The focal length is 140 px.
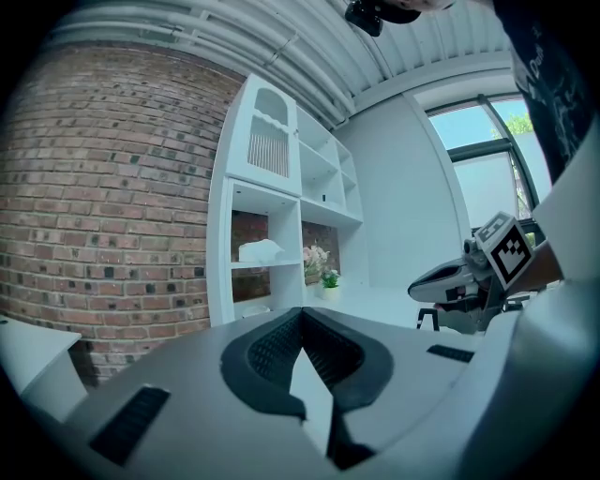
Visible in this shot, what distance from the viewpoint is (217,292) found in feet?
1.130

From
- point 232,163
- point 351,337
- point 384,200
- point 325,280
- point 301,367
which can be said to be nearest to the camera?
point 351,337

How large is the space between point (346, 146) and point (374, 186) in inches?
28.02

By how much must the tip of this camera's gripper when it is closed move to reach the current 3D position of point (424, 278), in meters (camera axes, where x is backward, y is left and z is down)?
(-0.073, -0.195, 0.012)

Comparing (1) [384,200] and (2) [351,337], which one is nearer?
(2) [351,337]

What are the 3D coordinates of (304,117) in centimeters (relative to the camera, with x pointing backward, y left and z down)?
(-73.9, -2.6, -77.7)

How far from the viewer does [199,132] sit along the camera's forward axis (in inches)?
21.54

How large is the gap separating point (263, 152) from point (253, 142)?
0.051 metres

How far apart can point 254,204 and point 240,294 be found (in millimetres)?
436

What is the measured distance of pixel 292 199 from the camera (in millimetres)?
533

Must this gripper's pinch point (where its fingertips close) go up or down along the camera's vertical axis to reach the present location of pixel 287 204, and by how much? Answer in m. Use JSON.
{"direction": "up", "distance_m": 0.196}

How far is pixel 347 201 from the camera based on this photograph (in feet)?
3.664

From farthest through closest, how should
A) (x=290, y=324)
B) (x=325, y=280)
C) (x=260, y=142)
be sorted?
(x=325, y=280), (x=260, y=142), (x=290, y=324)

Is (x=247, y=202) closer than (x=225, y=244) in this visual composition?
No

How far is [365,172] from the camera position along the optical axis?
115.6 centimetres

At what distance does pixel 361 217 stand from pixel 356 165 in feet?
1.926

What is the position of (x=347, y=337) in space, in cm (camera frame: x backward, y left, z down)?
(-6.3, -2.5, 5.1)

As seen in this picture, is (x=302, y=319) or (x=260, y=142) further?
(x=260, y=142)

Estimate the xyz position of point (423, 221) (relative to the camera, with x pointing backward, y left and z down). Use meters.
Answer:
(-0.900, -0.965, -0.137)

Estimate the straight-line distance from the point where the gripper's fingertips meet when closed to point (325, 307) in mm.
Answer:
639

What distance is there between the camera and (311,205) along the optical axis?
2.158ft

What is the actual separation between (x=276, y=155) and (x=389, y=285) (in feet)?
3.618

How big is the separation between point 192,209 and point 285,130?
1.772 feet

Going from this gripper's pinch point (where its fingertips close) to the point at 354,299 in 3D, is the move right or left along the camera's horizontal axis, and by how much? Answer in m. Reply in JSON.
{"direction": "right", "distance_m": 0.306}

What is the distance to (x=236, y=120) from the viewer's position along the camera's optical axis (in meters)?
0.379

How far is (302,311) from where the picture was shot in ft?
0.328

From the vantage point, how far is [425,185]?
0.913 m
